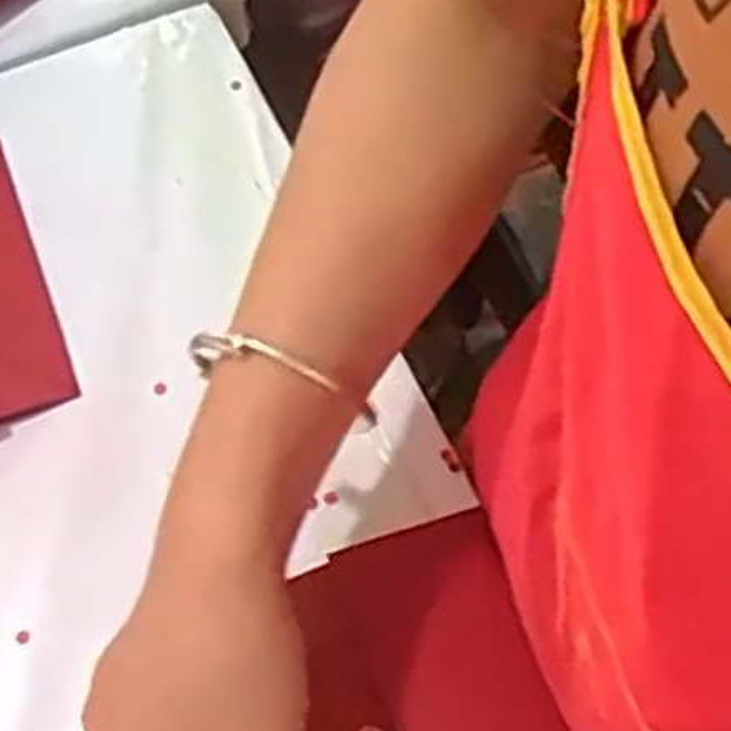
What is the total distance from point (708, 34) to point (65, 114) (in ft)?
1.358

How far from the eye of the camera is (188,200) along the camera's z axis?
20.26 inches

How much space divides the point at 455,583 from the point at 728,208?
25.7 centimetres

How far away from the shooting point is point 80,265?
495 mm

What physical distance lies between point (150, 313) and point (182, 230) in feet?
0.144

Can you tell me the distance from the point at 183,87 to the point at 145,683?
0.304 metres

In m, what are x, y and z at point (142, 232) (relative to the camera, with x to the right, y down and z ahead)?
(-0.098, -0.059, 0.507)

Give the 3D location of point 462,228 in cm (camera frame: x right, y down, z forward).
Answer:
(2.9, -4.2, 35.5)

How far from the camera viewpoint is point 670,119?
18.4cm

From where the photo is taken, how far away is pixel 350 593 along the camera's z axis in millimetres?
407

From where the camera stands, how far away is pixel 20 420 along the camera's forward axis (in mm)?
462

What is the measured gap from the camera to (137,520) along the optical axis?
0.446 meters

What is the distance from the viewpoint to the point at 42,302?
1.596 ft

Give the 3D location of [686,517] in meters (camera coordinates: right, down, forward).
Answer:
(0.056, 0.026, 0.213)

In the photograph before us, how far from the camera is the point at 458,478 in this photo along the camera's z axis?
0.460 metres

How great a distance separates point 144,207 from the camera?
1.682 ft
